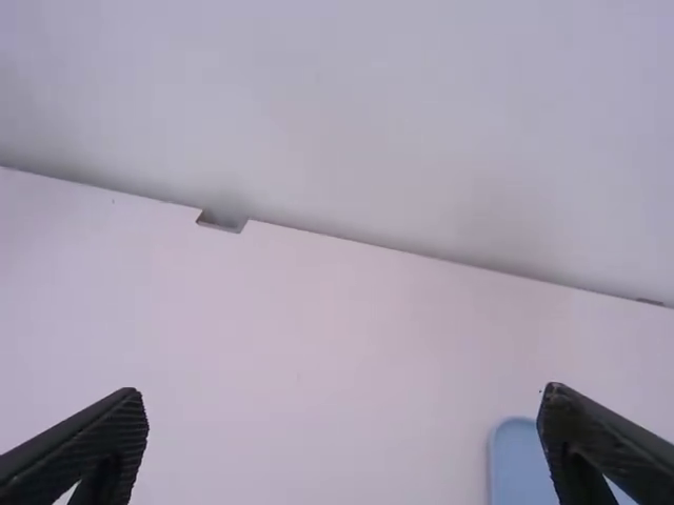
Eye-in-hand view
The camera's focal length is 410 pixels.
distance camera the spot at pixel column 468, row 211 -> 20.2 in
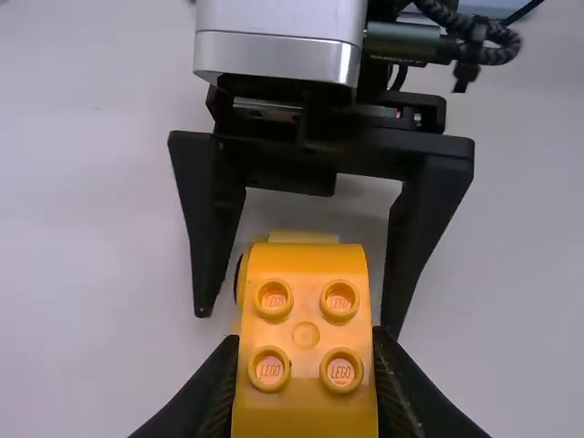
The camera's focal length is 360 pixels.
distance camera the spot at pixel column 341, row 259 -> 3.9 in
